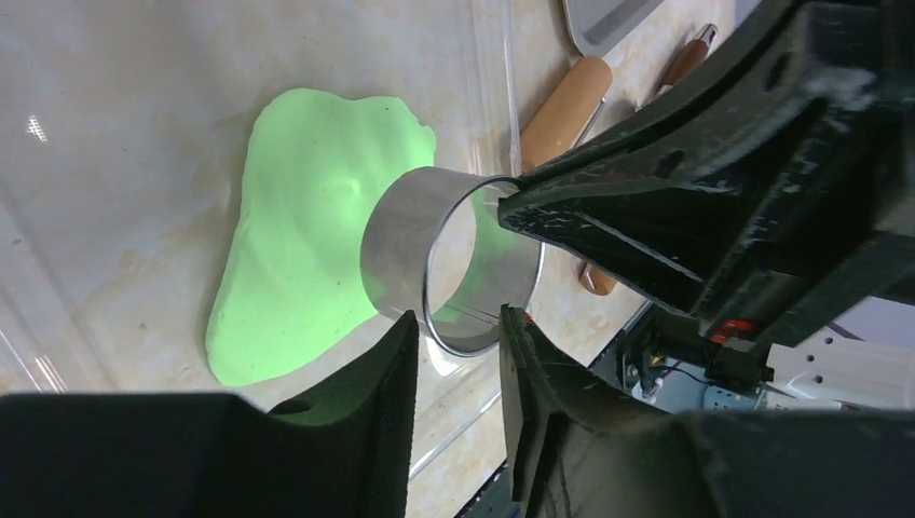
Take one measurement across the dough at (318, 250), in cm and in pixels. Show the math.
Physical size ≈ 12.9 cm
Opposite edges: (292, 371), (352, 100)
Size in pixels = √((352 - 292)² + (371 - 100)²) = 278 px
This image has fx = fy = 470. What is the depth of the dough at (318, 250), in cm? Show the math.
Depth = focal length · physical size / size in pixels = 470 · 12.9 / 278 = 21.8 cm
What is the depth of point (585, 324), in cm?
44.4
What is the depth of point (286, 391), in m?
0.220
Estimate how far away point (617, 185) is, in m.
0.135
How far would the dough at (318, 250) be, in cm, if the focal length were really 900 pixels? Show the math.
Depth = focal length · physical size / size in pixels = 900 · 12.9 / 278 = 41.8 cm
